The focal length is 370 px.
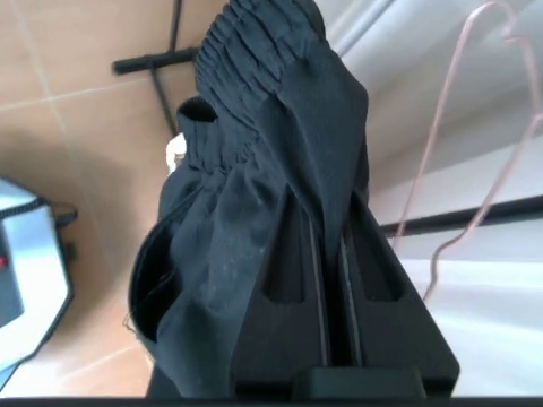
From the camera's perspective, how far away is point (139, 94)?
1.299 m

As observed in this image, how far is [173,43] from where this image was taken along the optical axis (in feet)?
4.360

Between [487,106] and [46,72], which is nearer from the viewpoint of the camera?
[487,106]

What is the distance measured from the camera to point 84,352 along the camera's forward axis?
3.662 ft

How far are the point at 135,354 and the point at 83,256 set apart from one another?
0.351 metres

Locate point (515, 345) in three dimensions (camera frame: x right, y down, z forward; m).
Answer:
(0.620, 0.361, 0.870)

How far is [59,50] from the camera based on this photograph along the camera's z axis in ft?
4.053

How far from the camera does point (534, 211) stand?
0.988 feet

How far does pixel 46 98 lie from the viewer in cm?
120.1

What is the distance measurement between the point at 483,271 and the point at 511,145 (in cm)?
34.5

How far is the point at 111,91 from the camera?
4.175 ft

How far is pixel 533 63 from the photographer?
638 millimetres

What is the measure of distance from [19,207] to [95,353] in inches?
20.11

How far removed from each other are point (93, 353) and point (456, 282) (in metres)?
1.105

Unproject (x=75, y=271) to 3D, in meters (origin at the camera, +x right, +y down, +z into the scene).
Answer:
(-0.603, 0.211, 1.142)

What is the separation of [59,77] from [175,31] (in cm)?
41.9

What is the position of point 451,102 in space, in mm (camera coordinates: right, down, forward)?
(437, -245, 844)

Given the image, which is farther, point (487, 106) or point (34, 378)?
point (34, 378)

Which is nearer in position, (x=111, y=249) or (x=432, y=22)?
(x=432, y=22)

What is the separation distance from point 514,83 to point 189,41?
3.670 ft

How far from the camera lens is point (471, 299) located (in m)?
0.964
